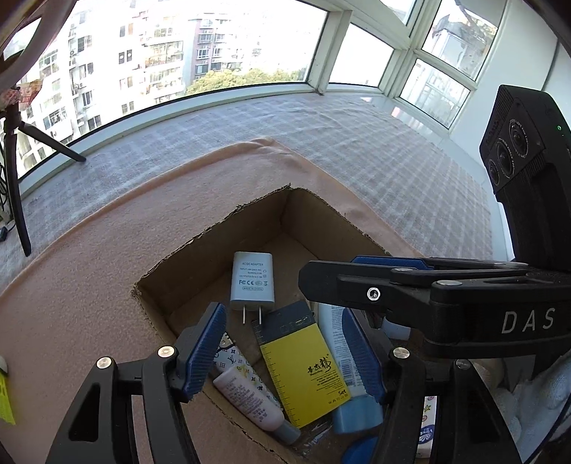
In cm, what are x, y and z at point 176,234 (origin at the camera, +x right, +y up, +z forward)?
(-11.6, -0.1, 22.5)

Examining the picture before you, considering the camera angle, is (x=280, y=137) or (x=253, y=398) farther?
(x=280, y=137)

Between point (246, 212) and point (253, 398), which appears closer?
point (253, 398)

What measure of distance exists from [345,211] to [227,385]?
0.821ft

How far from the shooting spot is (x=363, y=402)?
126 mm

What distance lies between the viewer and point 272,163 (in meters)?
0.336

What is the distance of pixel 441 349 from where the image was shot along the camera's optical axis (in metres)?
0.043

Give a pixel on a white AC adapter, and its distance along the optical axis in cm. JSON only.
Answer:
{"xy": [251, 280], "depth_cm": 18.0}

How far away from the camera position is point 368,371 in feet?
0.231

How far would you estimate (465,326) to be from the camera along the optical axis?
41mm

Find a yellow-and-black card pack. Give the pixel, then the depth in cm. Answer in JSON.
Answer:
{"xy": [302, 368], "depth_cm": 14.9}

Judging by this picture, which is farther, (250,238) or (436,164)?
(436,164)

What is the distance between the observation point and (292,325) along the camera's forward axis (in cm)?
17.0

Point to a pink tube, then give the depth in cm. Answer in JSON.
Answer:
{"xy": [249, 401], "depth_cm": 11.8}

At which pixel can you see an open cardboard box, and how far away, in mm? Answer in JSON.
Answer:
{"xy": [208, 230], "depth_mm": 159}

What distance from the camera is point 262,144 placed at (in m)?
0.359

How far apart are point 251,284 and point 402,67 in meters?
1.417

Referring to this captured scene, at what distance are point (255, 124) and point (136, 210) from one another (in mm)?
293

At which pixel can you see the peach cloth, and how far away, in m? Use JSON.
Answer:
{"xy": [97, 252], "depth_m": 0.186}

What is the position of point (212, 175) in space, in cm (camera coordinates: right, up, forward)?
(-9.8, 7.8, 29.4)

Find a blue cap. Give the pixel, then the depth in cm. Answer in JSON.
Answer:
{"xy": [358, 415], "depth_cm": 12.0}

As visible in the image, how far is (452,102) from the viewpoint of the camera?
889 millimetres

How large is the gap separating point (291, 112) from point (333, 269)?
507 mm
